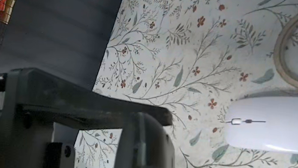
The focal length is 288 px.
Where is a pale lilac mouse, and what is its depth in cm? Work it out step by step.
Pixel: (277, 122)
Edge pixels: (277, 97), (277, 151)
Apparent span = 151 - 97 = 54 px
Actual span: about 5.4 cm
Distance = focal length * actual span / apparent span = 288 * 5.4 / 54 = 28.8 cm
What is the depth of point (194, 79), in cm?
44.5
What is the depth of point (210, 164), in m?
0.386
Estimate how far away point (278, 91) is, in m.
0.334
